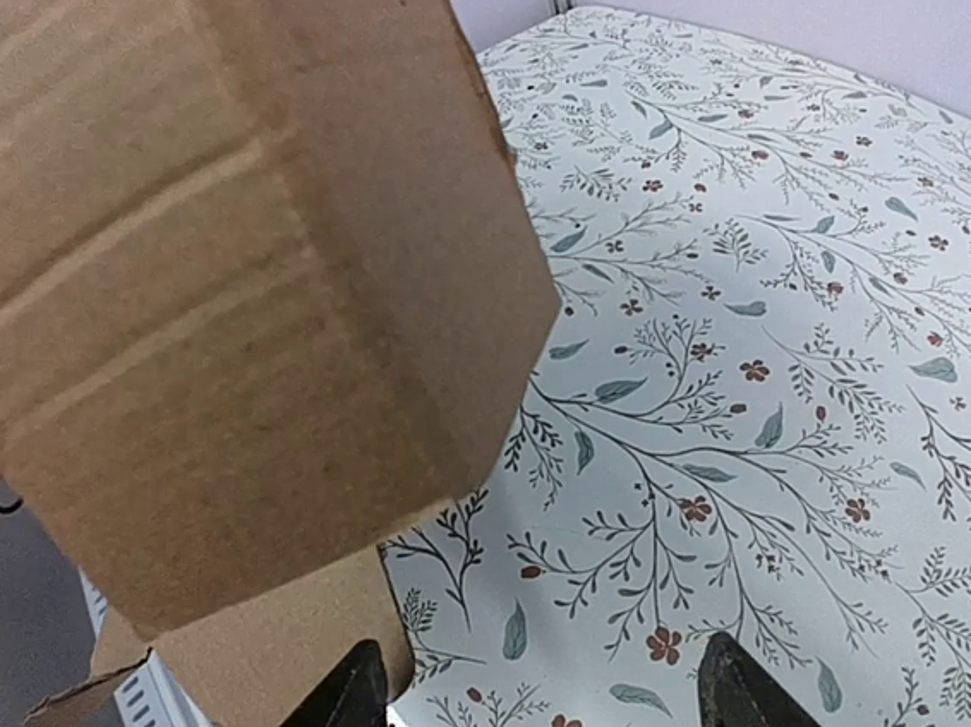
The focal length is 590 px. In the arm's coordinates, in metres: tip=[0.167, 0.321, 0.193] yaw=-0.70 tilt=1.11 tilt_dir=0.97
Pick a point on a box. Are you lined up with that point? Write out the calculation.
Box: pixel (270, 304)
Where the gripper would land if lowered vertically: (621, 721)
Offset right in the picture ≈ -0.010 m
Offset up in the picture ≈ 0.020 m
Picture right, in the arm's axes = (cos(yaw), sin(yaw)) = (cos(-0.70), sin(-0.70)) = (0.765, -0.644)
Picture up, in the arm's axes = (-sin(yaw), cos(yaw)) = (0.644, 0.765)
Move = offset right × picture right + offset up × picture up = -0.010 × (0.765, -0.644) + 0.020 × (0.644, 0.765) = (0.005, 0.022) m
New position = tip + move = (0.167, 0.321) + (0.005, 0.022) = (0.172, 0.343) m
Distance to move = √(0.005² + 0.022²) = 0.023 m
Lined up (within 0.02 m)? 0.023 ≥ 0.02, so no
